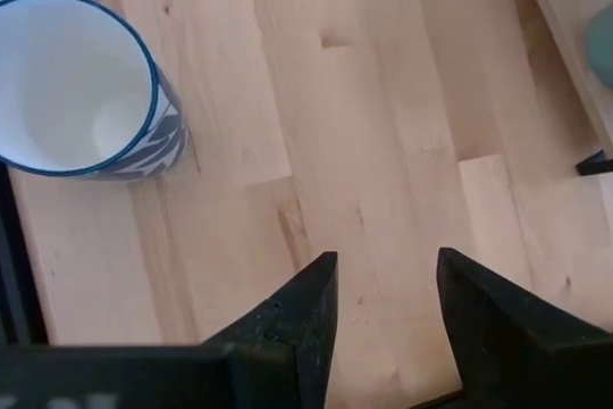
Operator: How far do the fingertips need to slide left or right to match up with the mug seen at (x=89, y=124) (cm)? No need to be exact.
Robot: 20 centimetres left, roughly.
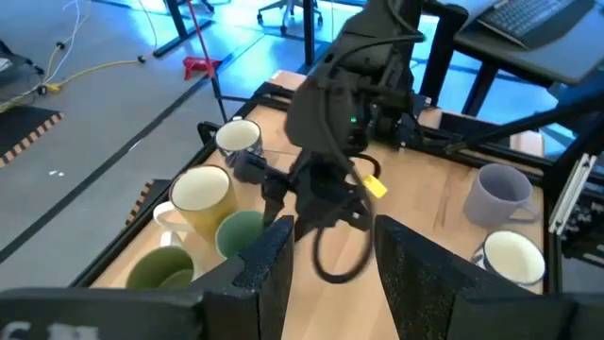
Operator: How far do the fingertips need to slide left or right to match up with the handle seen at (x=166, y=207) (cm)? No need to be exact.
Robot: 23 centimetres left, roughly.
